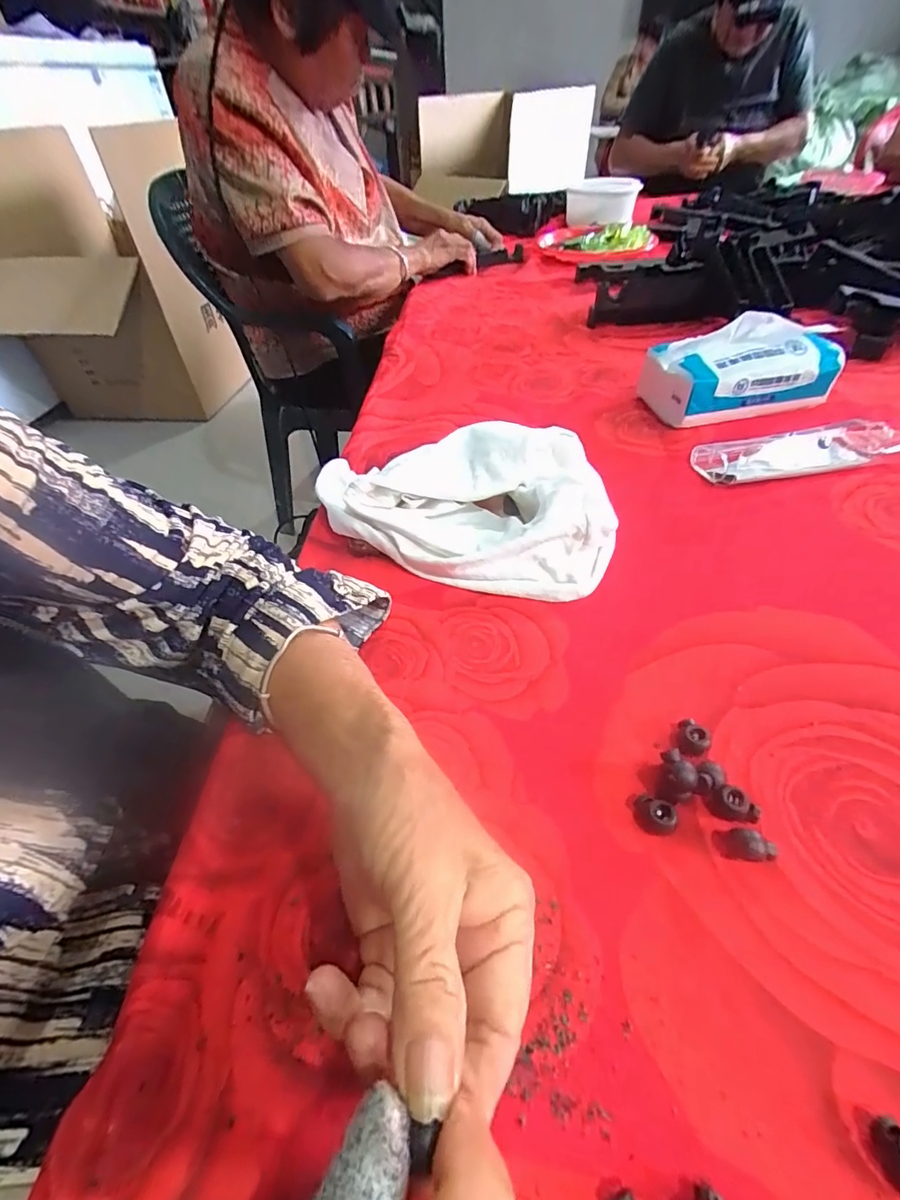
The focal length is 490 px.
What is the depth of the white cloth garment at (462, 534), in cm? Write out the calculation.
Endpoints: (316, 483), (618, 523)
True size ≈ 23.7 cm
Size in the image = √((618 - 316)² + (523 - 483)²) = 305 px
Distance = focal length × true size / size in the image = 490 × 23.7 / 305 = 38.1 cm
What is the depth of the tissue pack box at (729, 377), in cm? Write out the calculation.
Endpoints: (637, 385), (843, 349)
True size ≈ 20.6 cm
Size in the image = √((843 - 637)² + (385 - 349)²) = 209 px
Distance = focal length × true size / size in the image = 490 × 20.6 / 209 = 48.3 cm
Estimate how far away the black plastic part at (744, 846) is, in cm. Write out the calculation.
Endpoints: (713, 840), (775, 848)
True size ≈ 2.8 cm
Size in the image = √((775 - 713)² + (848 - 840)²) = 63 px
Distance = focal length × true size / size in the image = 490 × 2.8 / 63 = 21.8 cm
